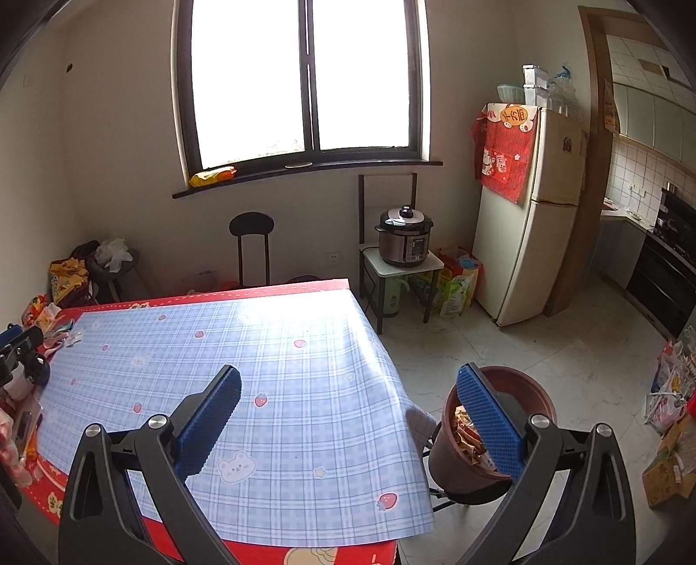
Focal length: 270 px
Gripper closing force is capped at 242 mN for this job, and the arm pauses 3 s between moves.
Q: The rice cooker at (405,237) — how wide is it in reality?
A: roughly 270mm
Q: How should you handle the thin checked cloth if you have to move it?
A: Grip it gently by an edge and lift slowly so it doesn't tear or drag other things along.
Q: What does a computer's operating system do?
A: It manages the computer's hardware and lets other programs run on it.
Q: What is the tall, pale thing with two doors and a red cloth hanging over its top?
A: It is a fridge.
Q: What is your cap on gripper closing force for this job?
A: 242 mN
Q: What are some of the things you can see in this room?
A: A table, window, fridge, electric cooker, stool and bin
